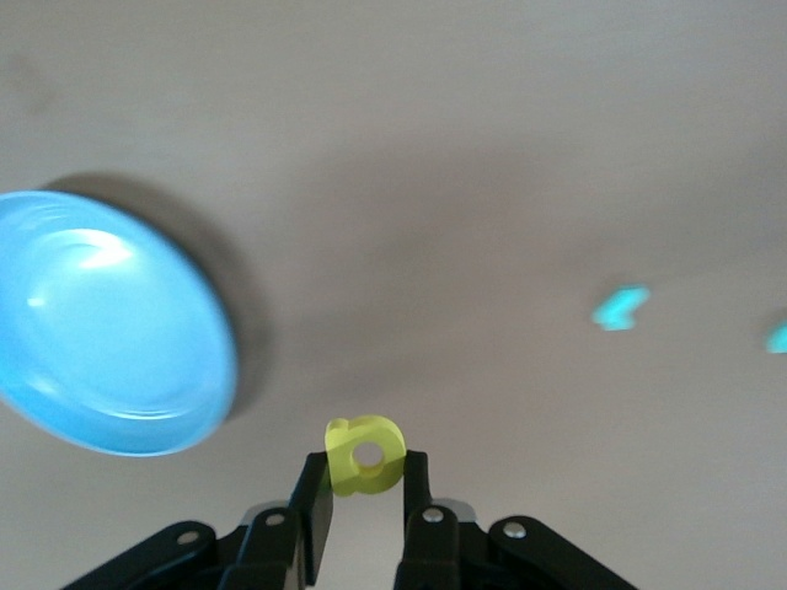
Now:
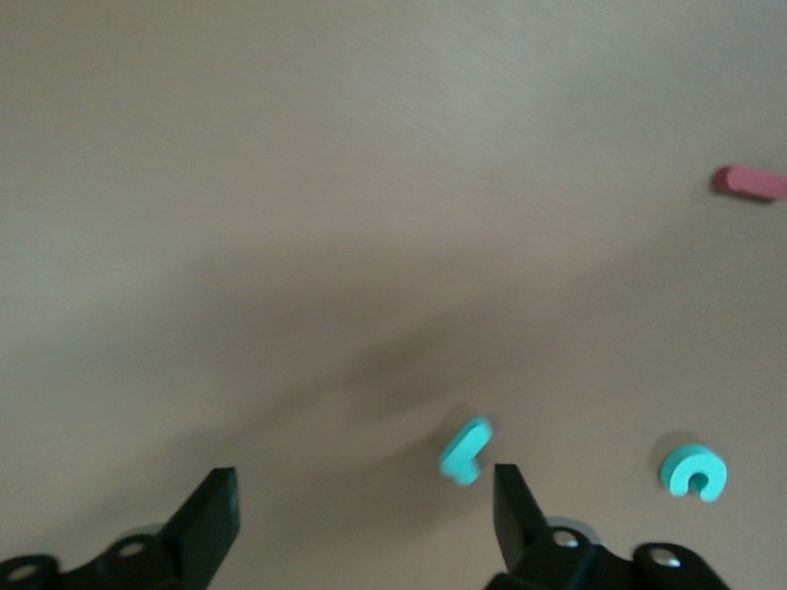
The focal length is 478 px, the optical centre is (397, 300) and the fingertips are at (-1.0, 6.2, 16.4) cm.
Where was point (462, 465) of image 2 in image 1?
[614, 317]
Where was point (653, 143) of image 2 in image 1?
out of view
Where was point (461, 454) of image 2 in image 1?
[612, 310]
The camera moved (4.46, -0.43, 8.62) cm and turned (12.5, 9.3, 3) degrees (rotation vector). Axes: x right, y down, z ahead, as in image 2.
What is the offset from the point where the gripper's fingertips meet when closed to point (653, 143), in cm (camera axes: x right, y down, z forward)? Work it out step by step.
Same point in image 1: out of view, so can't triangulate
Depth: about 17.9 cm
Right of the camera: about 9.7 cm
Down from the camera: about -6.0 cm
Offset = (right, down, depth) - fingertips = (9.7, -6.0, 17.9) - (-1.0, 6.2, 16.4) = (10.7, -12.2, 1.5) cm
Is that point where the fingertips would close? no
